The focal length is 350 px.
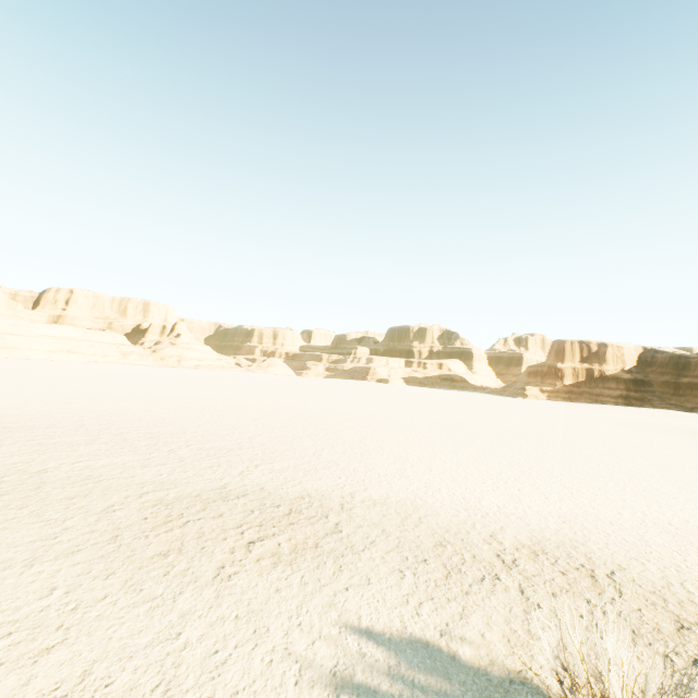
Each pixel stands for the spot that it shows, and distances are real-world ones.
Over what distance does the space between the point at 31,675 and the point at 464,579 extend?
5828 millimetres

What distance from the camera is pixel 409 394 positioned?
64125 mm

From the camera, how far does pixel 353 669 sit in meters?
4.03

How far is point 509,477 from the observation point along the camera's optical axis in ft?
42.3

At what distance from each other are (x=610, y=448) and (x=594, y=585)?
62.7 feet

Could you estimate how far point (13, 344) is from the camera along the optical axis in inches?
2697

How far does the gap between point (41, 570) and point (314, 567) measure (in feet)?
13.6

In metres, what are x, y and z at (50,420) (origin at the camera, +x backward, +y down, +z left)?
(-16.00, 3.28, 13.68)

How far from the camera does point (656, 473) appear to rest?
15.5m

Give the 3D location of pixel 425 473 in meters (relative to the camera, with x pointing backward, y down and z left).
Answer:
(-12.38, 4.43, -2.73)

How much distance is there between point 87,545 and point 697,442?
39789 millimetres

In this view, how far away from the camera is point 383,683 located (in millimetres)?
3875

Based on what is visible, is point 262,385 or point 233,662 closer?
point 233,662

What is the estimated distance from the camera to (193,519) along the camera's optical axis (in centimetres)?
740

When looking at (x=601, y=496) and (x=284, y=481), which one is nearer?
(x=284, y=481)

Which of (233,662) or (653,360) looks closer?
(233,662)

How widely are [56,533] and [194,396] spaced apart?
1016 inches

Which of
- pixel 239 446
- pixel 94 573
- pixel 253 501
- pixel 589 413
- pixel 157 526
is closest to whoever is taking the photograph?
pixel 94 573

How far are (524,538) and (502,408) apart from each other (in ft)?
143

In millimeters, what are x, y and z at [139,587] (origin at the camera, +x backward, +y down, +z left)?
(-5121, 3497, 3081)

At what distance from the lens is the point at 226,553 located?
6.21m

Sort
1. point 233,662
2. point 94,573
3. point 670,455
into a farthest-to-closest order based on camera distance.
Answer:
point 670,455, point 94,573, point 233,662

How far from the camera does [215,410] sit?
23.4 meters
